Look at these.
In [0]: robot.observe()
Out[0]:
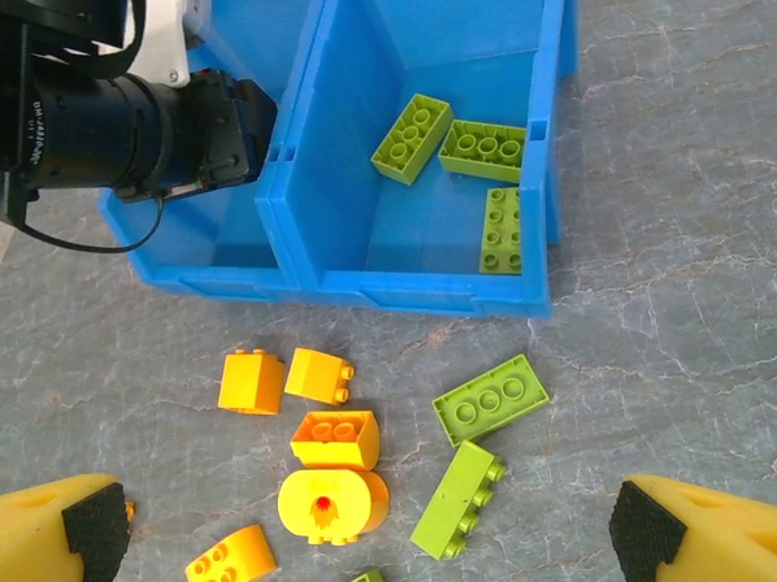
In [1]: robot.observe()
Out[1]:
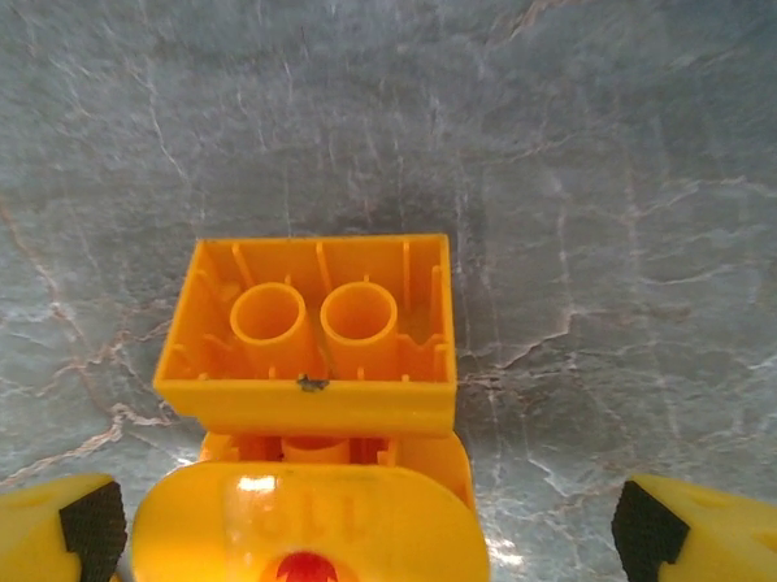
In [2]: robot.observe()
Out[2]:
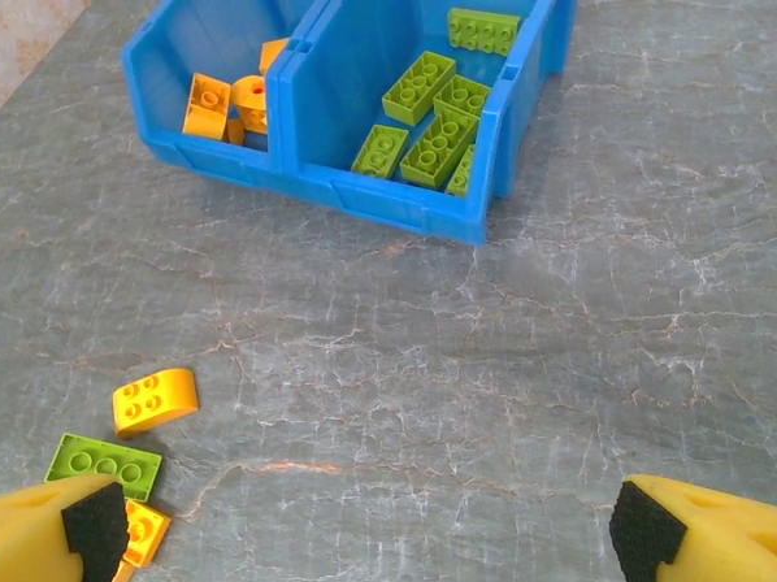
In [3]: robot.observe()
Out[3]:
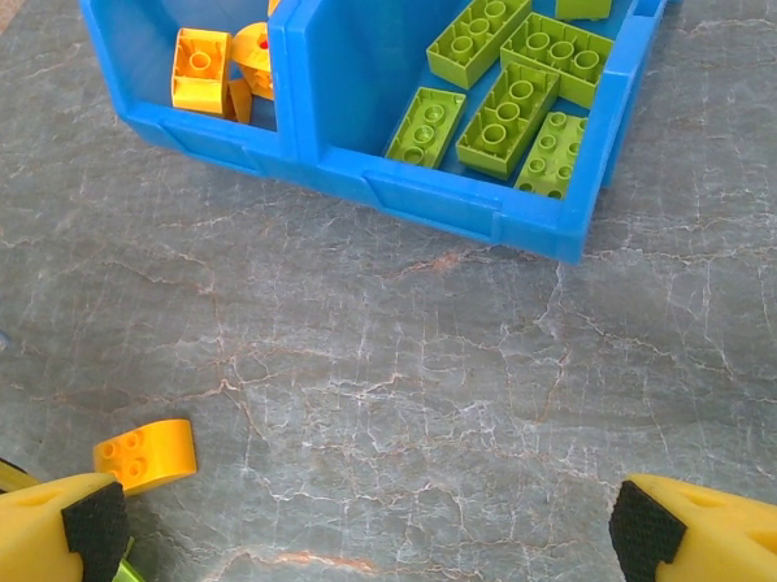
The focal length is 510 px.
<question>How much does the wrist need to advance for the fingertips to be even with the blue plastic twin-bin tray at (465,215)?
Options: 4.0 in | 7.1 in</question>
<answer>7.1 in</answer>
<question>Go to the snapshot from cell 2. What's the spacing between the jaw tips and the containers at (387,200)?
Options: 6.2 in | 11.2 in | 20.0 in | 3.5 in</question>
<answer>11.2 in</answer>
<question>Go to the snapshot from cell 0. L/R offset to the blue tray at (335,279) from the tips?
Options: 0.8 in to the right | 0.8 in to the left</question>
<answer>0.8 in to the left</answer>
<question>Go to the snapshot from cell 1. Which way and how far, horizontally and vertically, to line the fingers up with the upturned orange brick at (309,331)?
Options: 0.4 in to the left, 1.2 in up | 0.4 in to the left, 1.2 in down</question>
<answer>0.4 in to the left, 1.2 in up</answer>
